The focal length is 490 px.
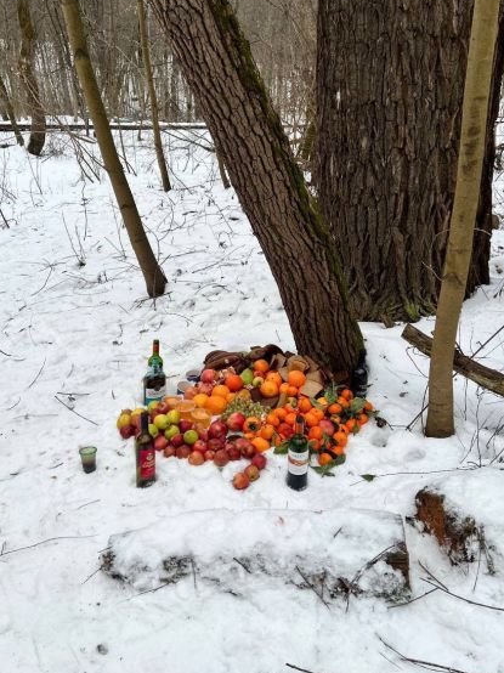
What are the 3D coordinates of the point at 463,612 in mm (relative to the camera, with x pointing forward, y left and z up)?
(2038, -870, -1135)

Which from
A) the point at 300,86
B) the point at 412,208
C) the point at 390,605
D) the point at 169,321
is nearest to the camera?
the point at 390,605

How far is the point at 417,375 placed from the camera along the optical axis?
3.41 meters

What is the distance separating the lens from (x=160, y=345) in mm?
4229

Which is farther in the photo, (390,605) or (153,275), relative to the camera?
(153,275)

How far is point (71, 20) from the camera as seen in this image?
13.5 feet

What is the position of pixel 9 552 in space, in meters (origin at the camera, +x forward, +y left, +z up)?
(2.44, 1.19, -1.05)

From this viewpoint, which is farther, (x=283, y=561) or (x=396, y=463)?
(x=396, y=463)

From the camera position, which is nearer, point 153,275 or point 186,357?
point 186,357

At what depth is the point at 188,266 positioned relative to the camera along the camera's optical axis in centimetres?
587

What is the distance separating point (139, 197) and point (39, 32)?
42.7ft

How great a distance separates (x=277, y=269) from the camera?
315cm

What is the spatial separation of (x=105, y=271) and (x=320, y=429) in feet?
13.3

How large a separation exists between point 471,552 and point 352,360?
1.46 meters

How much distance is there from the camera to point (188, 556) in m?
2.29

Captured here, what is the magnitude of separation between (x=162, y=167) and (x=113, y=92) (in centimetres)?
278

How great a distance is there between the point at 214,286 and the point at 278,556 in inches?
134

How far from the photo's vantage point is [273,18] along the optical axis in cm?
1027

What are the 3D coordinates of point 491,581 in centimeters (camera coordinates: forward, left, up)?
(210, -102, -104)

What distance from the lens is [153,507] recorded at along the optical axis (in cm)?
262

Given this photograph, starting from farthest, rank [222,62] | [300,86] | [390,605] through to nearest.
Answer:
[300,86]
[222,62]
[390,605]

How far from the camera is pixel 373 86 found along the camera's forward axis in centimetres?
353

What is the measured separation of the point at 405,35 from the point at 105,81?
376 inches
